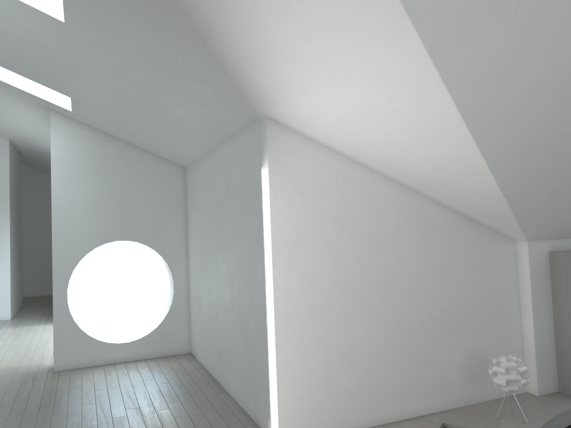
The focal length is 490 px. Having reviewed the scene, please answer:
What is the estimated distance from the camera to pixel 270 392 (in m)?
4.01

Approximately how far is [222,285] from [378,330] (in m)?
1.85

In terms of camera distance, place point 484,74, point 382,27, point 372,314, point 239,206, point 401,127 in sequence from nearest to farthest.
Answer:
point 382,27 → point 484,74 → point 401,127 → point 372,314 → point 239,206

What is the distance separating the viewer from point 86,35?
3686 mm

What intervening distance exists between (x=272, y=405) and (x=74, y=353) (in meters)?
3.58

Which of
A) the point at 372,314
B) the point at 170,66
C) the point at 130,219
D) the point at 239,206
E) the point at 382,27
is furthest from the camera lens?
the point at 130,219

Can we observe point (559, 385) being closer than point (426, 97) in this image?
No

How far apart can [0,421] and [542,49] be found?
5.34 meters

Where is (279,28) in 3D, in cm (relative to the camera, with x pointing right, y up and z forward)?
(-3, 92, 266)

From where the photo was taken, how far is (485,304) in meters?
4.72

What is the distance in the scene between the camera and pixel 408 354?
435 centimetres

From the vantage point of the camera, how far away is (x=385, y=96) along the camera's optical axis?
299 cm

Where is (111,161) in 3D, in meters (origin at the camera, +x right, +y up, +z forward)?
(-2.36, 0.51, 6.71)

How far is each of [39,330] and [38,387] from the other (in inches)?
152

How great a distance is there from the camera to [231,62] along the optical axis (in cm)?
328

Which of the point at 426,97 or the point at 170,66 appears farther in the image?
the point at 170,66

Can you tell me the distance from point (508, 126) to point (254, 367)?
2859 millimetres

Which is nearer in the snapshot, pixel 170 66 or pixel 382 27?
pixel 382 27

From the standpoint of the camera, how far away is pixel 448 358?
4.51m

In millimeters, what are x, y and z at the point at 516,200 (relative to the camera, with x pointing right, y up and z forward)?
(1871, -9, 4002)

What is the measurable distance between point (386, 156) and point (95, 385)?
4194 mm

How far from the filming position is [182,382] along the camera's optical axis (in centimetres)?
560

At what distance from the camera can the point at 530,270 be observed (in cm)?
479
